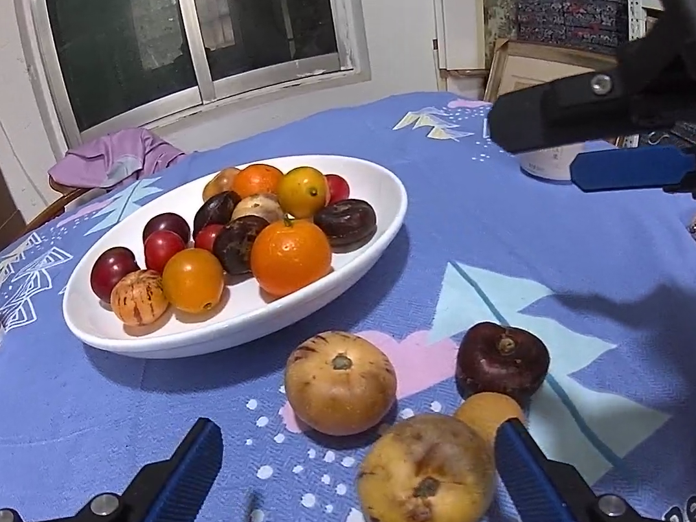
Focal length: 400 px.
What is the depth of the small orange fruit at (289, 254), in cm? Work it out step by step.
Physical size ≈ 4.5 cm
Endpoints: (252, 273), (326, 236)
Size in the image = √((326 - 252)² + (273 - 236)²) = 83 px
Depth = focal length · physical size / size in the image = 400 · 4.5 / 83 = 21.7 cm
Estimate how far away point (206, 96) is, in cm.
119.9
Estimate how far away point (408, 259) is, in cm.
25.9
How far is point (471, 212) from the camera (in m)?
0.299
